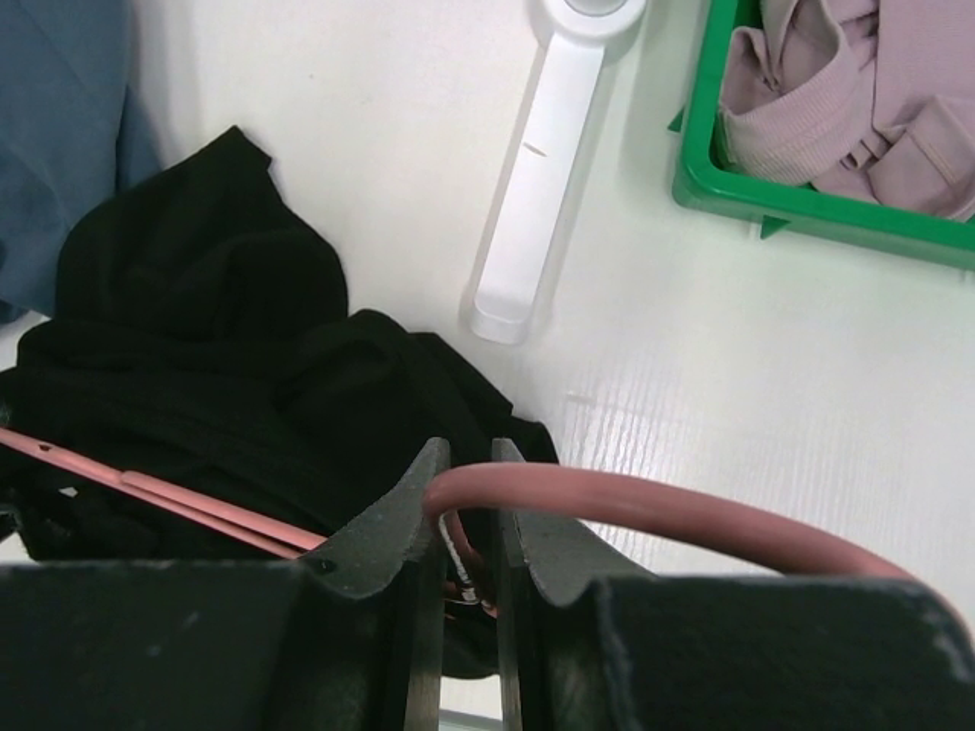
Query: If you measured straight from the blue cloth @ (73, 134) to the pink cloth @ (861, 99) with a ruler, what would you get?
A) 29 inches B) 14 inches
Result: B
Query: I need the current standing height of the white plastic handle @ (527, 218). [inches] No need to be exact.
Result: 1 inch
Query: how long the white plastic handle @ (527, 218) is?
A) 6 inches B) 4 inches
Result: A
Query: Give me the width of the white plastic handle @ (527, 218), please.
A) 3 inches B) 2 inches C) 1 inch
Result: C
